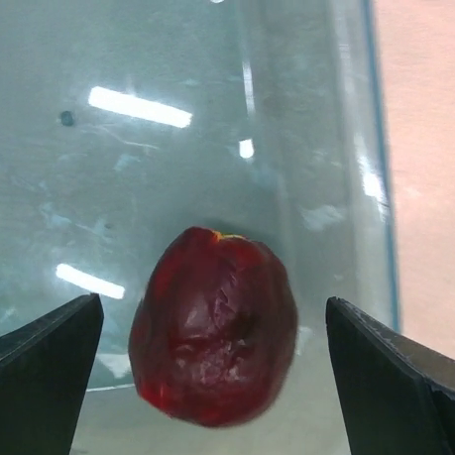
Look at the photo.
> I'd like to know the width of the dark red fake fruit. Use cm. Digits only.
7.2
